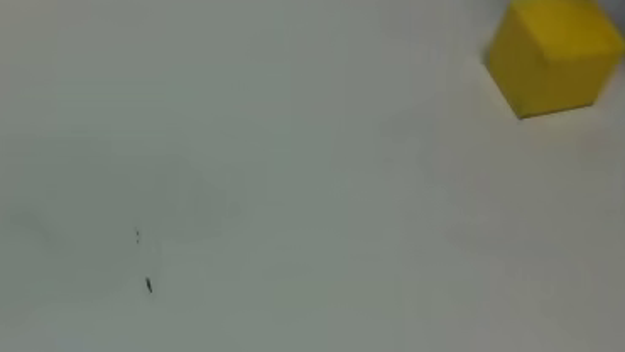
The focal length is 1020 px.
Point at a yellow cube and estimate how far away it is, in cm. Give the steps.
Position in the image: (558, 46)
Edges: (487, 64), (621, 39)
Apparent span = sqrt((621 - 487)^2 + (64 - 39)^2) = 136 px
Actual span: about 5.9 cm
Depth = focal length * actual span / apparent span = 1020 * 5.9 / 136 = 44.2 cm
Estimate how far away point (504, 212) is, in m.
0.44
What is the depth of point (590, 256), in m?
0.43
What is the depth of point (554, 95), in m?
0.46
